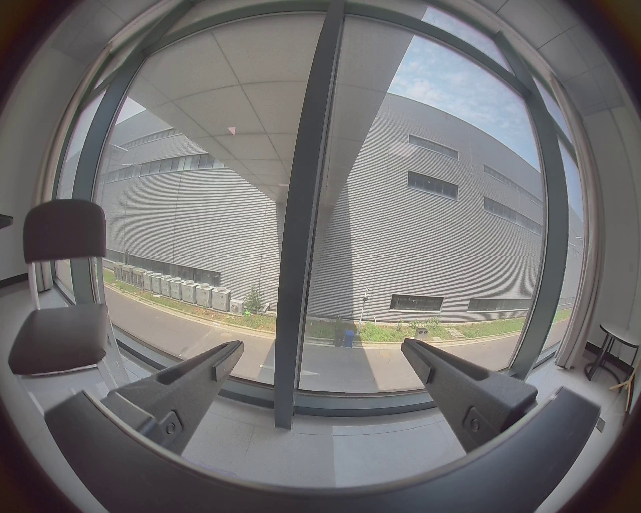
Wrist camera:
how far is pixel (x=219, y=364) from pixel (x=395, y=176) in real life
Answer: Between pixel (x=395, y=176) and pixel (x=219, y=364), the distance is 65.5 cm.
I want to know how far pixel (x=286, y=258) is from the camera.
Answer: From the viewpoint of this photo, pixel (x=286, y=258) is 42.6 cm away.
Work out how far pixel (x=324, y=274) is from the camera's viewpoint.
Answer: The camera depth at pixel (x=324, y=274) is 58.0 cm.
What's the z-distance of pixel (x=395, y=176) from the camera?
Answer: The distance from the camera to pixel (x=395, y=176) comes out to 54.1 cm.
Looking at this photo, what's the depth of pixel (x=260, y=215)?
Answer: In camera coordinates, pixel (x=260, y=215) has a depth of 57.3 cm.
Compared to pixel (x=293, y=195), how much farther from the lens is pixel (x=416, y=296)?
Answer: Behind pixel (x=293, y=195), at a greater camera distance, sits pixel (x=416, y=296), by 19.1 cm.
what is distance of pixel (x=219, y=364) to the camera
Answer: The z-distance from the camera to pixel (x=219, y=364) is 6.7 cm.
